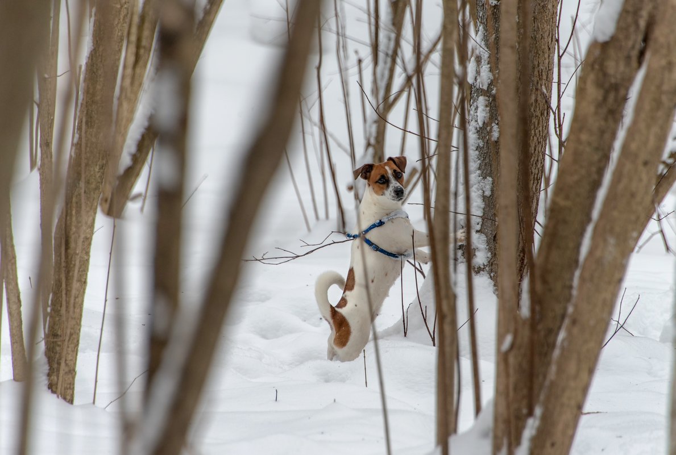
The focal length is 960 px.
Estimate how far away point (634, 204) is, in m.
1.122
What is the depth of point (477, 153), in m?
2.019
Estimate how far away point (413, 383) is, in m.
1.748
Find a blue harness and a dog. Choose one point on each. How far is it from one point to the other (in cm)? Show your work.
Blue harness: pixel (378, 225), depth ≈ 218.2 cm
Dog: pixel (371, 260), depth ≈ 217.7 cm
Difference in the image plane ≈ 7.9 cm
Depth difference = 218.2 − 217.7 = 0.5 cm
Straight-line distance = √(difference in the image plane² + depth difference²) = √(7.9² + 0.5²) = 7.9 cm
